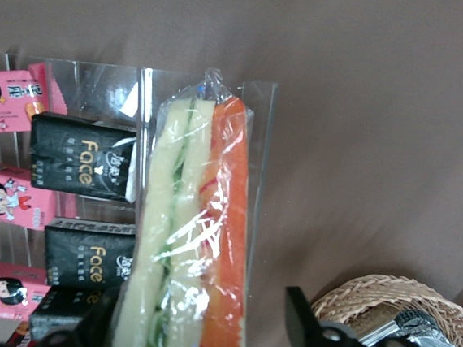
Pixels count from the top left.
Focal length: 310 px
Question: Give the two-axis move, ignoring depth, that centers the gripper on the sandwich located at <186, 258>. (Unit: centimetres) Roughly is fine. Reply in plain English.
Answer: The end effector points straight at the sandwich located at <186, 258> after shifting 1 centimeter to the left and 3 centimeters up.

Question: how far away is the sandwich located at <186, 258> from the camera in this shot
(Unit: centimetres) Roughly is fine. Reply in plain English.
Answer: In camera coordinates, the sandwich located at <186, 258> has a depth of 13 centimeters.

